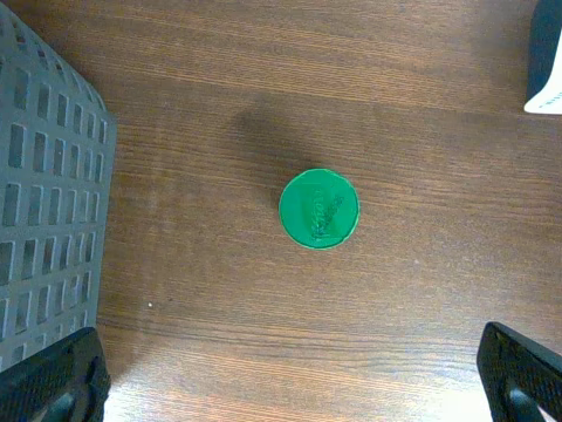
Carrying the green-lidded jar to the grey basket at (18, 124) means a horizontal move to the left in the frame.
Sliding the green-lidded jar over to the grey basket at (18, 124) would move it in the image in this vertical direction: up.
